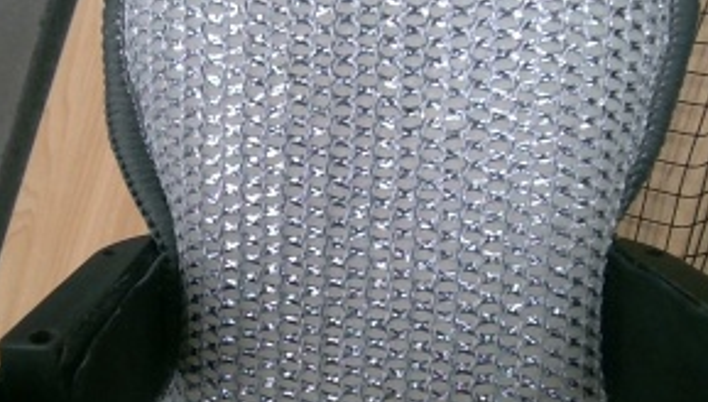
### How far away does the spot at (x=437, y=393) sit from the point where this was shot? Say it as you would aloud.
Eight centimetres

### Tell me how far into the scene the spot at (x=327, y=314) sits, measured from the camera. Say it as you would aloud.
Eight centimetres

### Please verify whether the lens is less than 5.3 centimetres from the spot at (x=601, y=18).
Nope

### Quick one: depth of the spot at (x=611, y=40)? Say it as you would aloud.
Eight centimetres

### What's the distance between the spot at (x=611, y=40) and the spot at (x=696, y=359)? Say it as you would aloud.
Four centimetres

